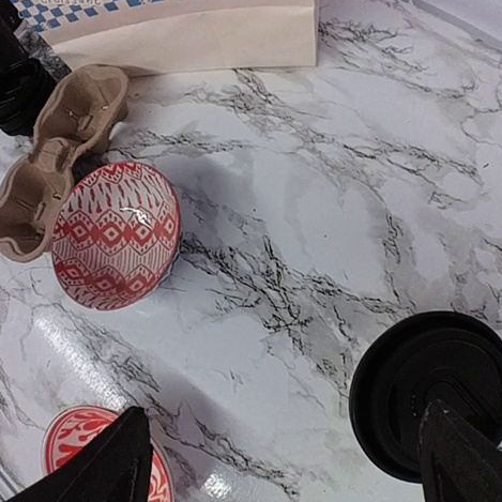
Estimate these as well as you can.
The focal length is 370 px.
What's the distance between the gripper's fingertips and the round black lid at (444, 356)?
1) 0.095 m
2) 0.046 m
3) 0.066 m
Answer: 1) 0.095 m
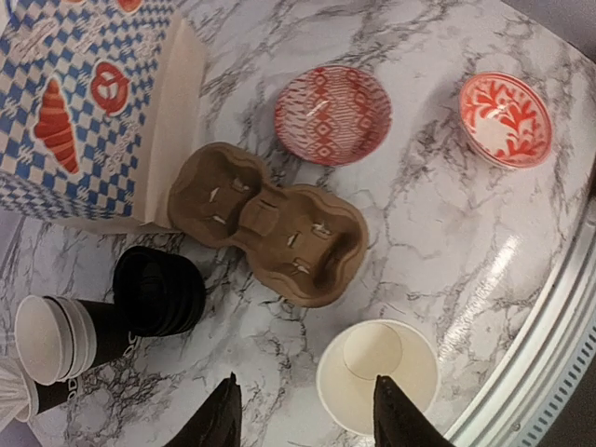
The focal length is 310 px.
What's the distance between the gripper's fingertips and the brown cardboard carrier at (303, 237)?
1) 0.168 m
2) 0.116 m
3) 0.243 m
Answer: 3) 0.243 m
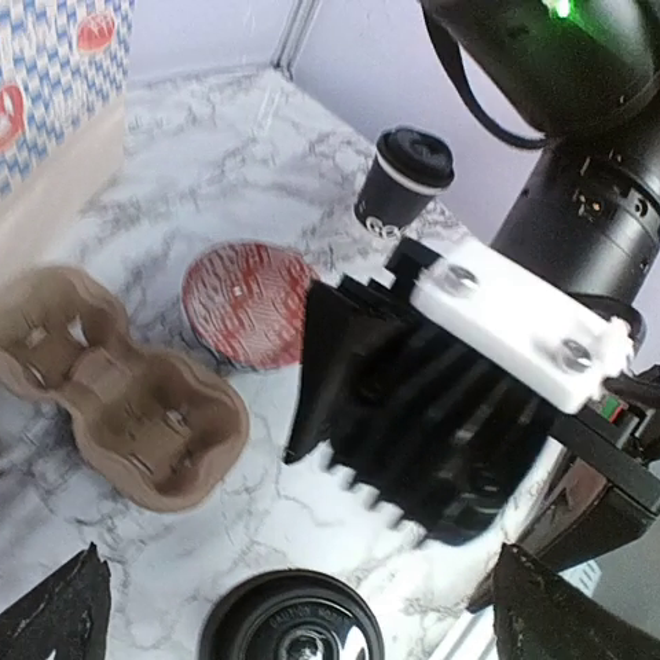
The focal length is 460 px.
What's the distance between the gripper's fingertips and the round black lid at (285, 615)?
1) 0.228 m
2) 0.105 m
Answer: 2) 0.105 m
